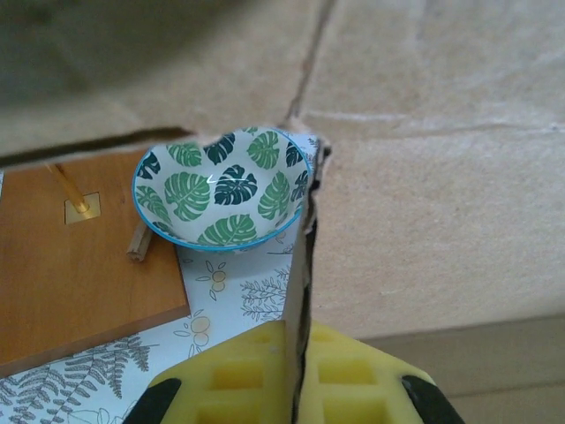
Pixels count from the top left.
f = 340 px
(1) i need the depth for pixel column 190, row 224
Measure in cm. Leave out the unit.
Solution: 26.5
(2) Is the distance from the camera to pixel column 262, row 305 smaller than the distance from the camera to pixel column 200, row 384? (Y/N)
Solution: N.
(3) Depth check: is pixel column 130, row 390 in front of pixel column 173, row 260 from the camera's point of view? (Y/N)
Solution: Y.
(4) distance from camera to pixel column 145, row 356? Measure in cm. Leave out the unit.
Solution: 21.8
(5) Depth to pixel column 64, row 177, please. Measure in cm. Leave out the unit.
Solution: 23.6
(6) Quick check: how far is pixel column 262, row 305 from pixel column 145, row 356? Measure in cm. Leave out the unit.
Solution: 8.2
